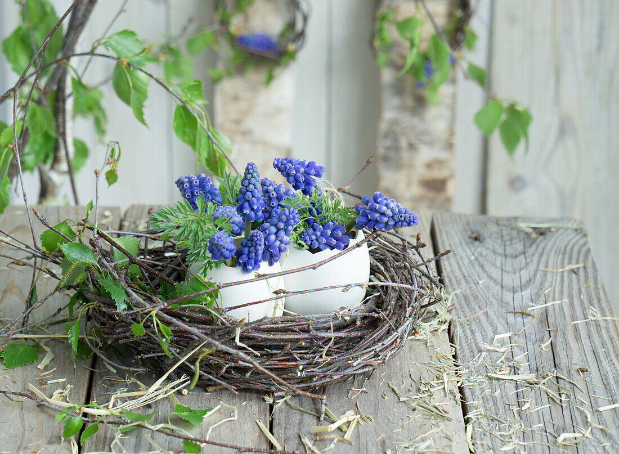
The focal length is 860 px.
What's the camera's distance to the blue grape hyacinth flower near <383, 213>? Roughly is fine.
Answer:
approx. 416 millimeters
camera to the green leaf near <131, 88> distance pls
Roughly is fine.
Answer:
approx. 509 millimeters
The green fern-like foliage near <191, 230> is how far from the camera? Roughly is fine.
Answer:
approx. 412 millimeters
From this vantage point, how far off is pixel <540, 359>? Roughly is fine.
Answer:
approx. 451 millimeters
For the log: distance between the white eggshell near <326, 278> and the green leaf near <131, 88>? Roughly is fine.
Answer:
approx. 174 millimeters
What's the depth to the cracked eggshell vase near <249, 291>? Roughly is fine.
Answer:
approx. 417 millimeters
distance from camera to the white eggshell near <326, 278>? Roughly is fine.
Answer:
approx. 431 millimeters
which one is more distant pixel <510, 344> or pixel <199, 308>
Answer:
pixel <510, 344>
